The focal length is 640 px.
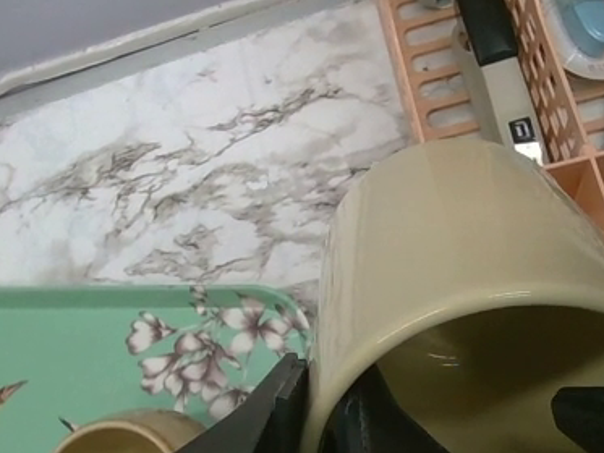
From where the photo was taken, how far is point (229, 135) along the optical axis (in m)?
0.48

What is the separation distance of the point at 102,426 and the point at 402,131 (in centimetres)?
26.9

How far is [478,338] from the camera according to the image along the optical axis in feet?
0.60

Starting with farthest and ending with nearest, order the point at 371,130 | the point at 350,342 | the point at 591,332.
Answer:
the point at 371,130, the point at 591,332, the point at 350,342

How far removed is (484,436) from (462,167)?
0.07 metres

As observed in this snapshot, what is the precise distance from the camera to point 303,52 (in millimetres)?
493

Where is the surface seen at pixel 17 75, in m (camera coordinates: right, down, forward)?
(-0.235, -0.124, 0.559)

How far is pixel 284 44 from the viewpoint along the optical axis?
1.642 feet

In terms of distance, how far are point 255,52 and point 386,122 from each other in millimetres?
124

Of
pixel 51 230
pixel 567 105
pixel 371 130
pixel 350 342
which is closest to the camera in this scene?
pixel 350 342

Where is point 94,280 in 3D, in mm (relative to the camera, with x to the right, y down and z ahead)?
(-148, 40, 466)

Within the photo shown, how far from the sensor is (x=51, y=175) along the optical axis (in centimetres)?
51.2

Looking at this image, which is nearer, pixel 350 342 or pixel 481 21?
pixel 350 342

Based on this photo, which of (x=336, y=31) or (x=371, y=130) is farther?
(x=336, y=31)

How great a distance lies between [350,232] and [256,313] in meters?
0.27

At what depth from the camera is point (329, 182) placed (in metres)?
0.45

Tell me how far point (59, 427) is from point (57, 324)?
0.07 m

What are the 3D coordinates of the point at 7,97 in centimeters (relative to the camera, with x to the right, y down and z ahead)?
(-24.2, -10.5, 55.5)

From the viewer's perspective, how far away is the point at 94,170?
503mm

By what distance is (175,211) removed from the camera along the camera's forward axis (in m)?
0.47

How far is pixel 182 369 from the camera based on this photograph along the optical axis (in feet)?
1.37

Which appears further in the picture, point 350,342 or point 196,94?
point 196,94

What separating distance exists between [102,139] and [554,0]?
0.34 m
